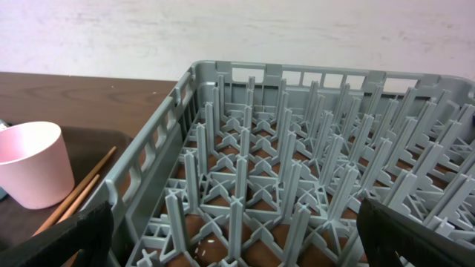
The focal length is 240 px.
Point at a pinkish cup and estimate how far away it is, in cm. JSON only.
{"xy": [30, 163], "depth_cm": 24.0}
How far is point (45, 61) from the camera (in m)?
0.620
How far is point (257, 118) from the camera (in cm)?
45.8
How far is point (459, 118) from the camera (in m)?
0.391
